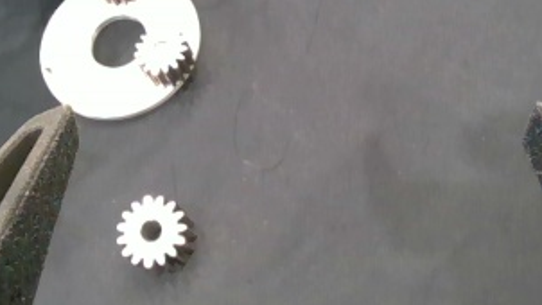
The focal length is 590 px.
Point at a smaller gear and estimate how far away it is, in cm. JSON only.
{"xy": [155, 228], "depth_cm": 41.6}
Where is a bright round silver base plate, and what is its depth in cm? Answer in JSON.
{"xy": [106, 94], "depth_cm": 47.1}
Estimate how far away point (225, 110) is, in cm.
46.0
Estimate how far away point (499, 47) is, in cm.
44.4
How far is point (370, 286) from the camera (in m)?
0.400
